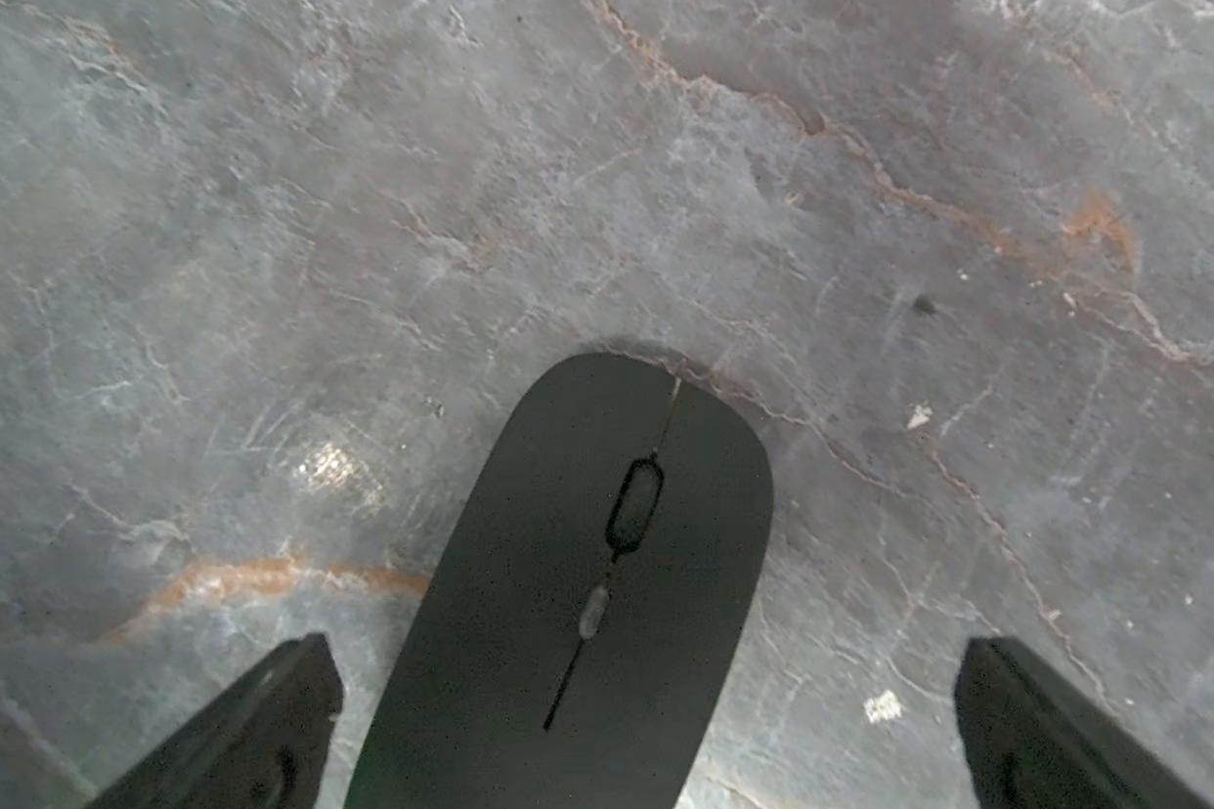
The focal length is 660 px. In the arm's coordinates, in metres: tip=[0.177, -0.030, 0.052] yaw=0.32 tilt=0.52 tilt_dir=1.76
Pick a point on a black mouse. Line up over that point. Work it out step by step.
Black mouse: pixel (570, 644)
Where the gripper would land: (625, 618)
Gap right in the picture ~ -0.009 m
Gap up in the picture ~ -0.003 m
Picture right, in the arm's axes = (cos(yaw), sin(yaw)) = (cos(0.32), sin(0.32)) = (0.949, 0.315)
Picture up, in the arm's axes = (-sin(yaw), cos(yaw)) = (-0.315, 0.949)
Move = gap right * picture right + gap up * picture up = -0.009 * (0.949, 0.315) + (-0.003) * (-0.315, 0.949) = (-0.008, -0.006) m
Goal = tip + move = (0.177, -0.030) + (-0.008, -0.006) = (0.169, -0.036) m
Length of the move = sqrt((-0.008)**2 + (-0.006)**2) = 0.010 m
Already lined up (within 0.02 m)? 0.010 < 0.02, so yes
